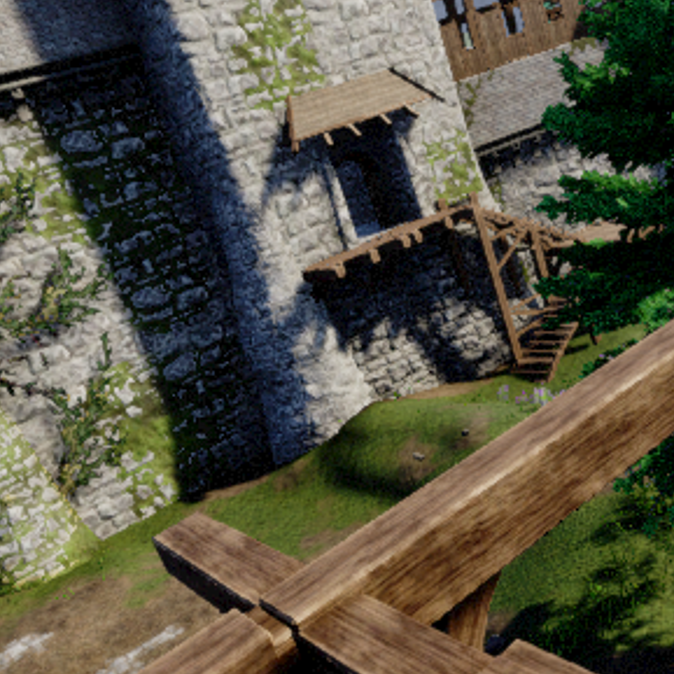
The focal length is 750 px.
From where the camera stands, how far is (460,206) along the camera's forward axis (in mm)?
26173

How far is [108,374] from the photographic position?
24.1 m

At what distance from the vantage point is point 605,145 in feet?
30.8

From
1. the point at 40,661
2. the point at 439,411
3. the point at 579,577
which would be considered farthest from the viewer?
the point at 439,411

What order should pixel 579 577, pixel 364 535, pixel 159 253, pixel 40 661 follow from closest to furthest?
pixel 364 535
pixel 579 577
pixel 40 661
pixel 159 253

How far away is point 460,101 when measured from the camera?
3047 centimetres

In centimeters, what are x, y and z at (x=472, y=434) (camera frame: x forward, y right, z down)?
(2031, 377, 277)

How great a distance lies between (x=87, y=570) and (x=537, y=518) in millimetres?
21493

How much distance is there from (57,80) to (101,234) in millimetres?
4478

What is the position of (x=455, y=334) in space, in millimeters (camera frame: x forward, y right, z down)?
(27193, 4378, 19)

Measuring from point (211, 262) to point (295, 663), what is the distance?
24.4m

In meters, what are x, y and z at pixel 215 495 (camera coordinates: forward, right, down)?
(24.61, -4.00, 5.36)

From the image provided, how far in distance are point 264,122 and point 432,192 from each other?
674 cm

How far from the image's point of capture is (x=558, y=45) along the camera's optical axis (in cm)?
3229

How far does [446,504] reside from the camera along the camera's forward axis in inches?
99.9

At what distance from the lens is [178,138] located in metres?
24.8

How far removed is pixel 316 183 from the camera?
24726 mm

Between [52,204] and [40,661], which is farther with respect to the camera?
[52,204]

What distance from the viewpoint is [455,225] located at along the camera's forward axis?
28.0m

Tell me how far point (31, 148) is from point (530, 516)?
76.8 ft

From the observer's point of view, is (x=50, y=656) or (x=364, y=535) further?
(x=50, y=656)

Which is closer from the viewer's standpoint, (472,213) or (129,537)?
(129,537)

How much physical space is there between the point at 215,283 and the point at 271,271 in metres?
3.15
